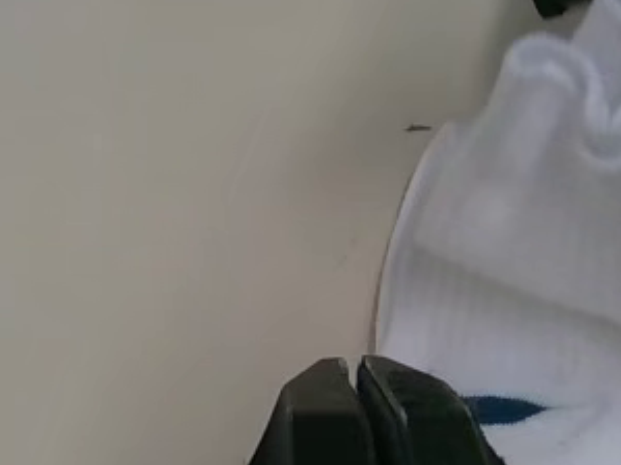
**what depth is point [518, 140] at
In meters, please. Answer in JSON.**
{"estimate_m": 0.123}

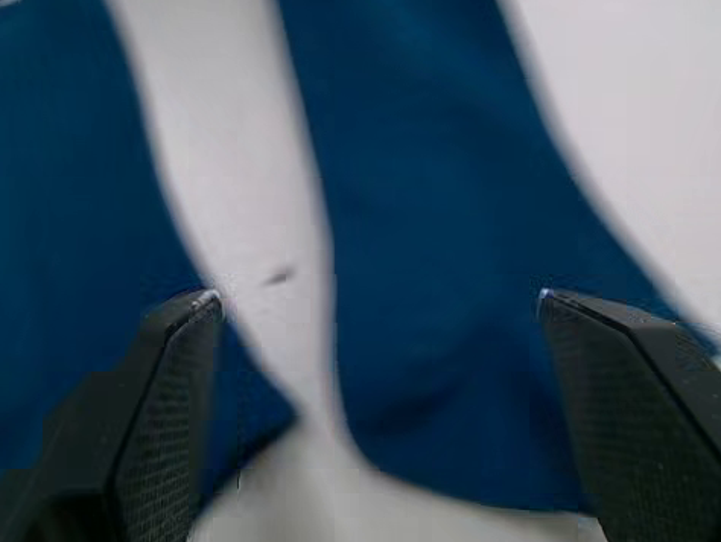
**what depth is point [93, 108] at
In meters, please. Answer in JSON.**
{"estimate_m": 0.156}

